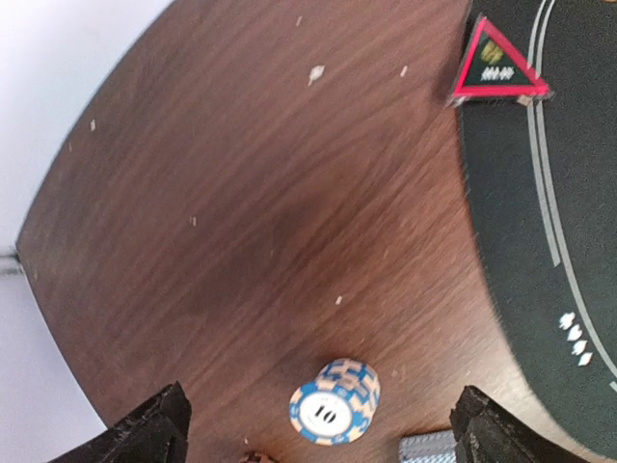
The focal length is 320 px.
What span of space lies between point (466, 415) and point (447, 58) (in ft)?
0.63

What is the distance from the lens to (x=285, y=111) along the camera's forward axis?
0.637 feet

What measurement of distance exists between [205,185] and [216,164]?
0.02 meters

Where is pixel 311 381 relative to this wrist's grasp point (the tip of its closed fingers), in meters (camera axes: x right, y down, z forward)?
(-0.004, 0.020, 0.066)

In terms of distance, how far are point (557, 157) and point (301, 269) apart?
0.17 metres

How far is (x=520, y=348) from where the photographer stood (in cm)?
15.9

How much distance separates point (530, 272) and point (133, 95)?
32.0 centimetres

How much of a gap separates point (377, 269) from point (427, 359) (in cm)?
6.2

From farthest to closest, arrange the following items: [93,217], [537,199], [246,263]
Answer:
1. [93,217]
2. [246,263]
3. [537,199]

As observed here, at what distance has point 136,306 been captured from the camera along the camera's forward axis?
225 millimetres

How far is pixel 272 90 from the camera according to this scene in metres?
0.20

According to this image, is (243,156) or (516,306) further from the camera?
(243,156)

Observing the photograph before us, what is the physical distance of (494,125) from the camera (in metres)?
0.16

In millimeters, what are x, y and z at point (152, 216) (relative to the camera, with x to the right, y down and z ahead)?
(-122, -18, 220)

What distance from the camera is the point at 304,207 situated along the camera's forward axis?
192 mm

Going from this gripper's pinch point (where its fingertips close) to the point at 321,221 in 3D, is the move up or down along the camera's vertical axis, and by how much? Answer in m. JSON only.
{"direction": "up", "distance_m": 0.065}

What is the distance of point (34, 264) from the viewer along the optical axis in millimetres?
269

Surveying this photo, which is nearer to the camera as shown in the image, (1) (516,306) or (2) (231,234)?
(1) (516,306)

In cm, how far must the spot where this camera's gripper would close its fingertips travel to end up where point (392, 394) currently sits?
10.5

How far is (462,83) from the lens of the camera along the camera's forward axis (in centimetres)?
15.6

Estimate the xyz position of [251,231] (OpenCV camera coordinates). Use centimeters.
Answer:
(-4.1, -0.6, 20.0)

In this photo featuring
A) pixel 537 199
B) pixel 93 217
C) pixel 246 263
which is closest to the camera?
pixel 537 199

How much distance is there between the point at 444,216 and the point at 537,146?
0.241ft

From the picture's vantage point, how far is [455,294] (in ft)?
0.56

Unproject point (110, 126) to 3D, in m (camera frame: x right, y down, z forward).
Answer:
(-0.182, -0.101, 0.234)

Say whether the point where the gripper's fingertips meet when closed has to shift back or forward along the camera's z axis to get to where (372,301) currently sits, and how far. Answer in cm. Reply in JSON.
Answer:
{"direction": "forward", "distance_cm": 8.9}
